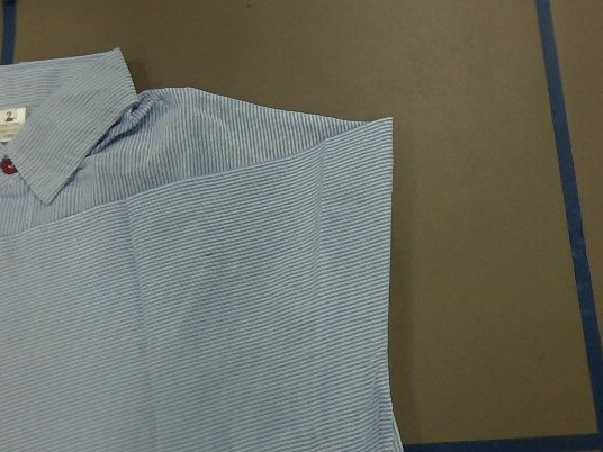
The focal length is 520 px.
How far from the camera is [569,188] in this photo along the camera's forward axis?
344 millimetres

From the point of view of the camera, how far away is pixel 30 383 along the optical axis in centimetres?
34.0

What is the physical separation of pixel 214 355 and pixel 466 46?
0.912ft

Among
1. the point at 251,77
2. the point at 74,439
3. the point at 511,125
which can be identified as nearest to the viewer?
the point at 74,439

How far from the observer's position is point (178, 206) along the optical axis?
35.8cm

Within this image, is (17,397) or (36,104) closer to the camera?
(17,397)

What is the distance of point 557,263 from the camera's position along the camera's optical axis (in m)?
0.333

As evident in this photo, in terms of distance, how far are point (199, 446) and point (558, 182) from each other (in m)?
0.289

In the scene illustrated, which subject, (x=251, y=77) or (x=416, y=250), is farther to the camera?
(x=251, y=77)

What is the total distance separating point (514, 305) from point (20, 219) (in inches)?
13.36

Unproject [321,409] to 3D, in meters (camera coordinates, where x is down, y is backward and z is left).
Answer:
(0.113, -0.316, -0.012)

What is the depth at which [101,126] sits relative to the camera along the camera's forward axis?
372 millimetres

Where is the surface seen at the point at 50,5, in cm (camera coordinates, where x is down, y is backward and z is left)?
(-16.9, -41.1, 19.2)

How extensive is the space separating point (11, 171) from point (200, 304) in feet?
0.556

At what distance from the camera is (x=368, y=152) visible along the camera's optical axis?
34.9 cm

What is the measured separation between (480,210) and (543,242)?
4.6 cm

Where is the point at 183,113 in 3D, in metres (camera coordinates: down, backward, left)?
(-0.080, -0.375, 0.083)

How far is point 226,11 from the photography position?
1.302 ft

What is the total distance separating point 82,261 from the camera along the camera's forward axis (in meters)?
0.357

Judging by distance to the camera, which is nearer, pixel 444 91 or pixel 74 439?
pixel 74 439

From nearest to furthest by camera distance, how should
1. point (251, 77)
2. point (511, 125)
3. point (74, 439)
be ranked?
point (74, 439)
point (511, 125)
point (251, 77)

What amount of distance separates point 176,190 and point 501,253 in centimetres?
22.3

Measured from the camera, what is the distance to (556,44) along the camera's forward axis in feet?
1.209
